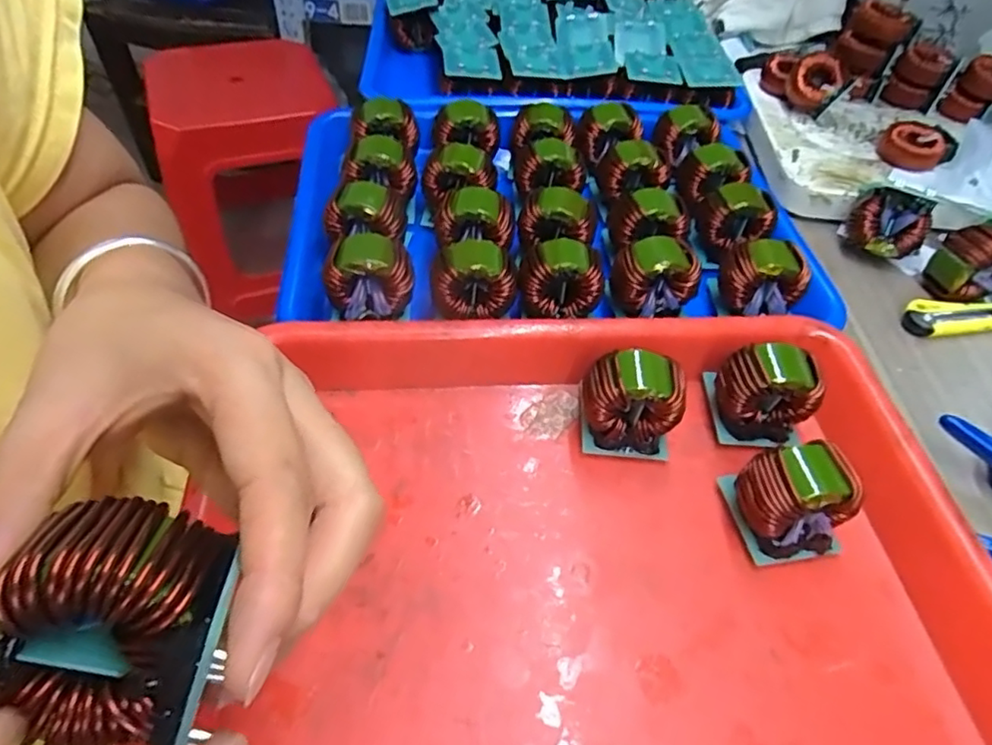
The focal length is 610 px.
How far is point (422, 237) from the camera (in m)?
0.39
